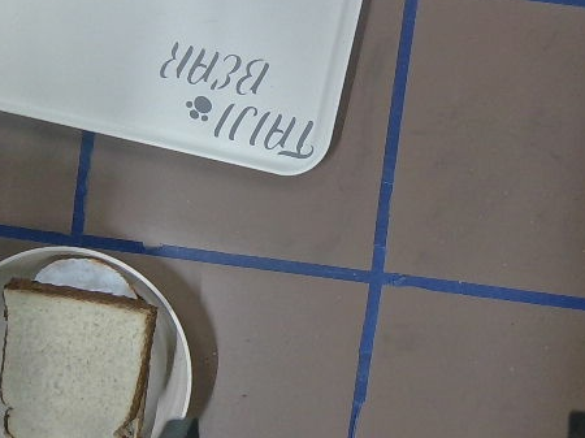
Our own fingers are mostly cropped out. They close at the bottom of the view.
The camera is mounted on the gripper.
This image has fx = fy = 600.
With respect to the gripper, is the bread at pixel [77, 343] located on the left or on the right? left
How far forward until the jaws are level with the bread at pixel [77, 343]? roughly 28.0 centimeters
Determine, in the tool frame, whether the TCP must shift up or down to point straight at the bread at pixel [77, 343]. down
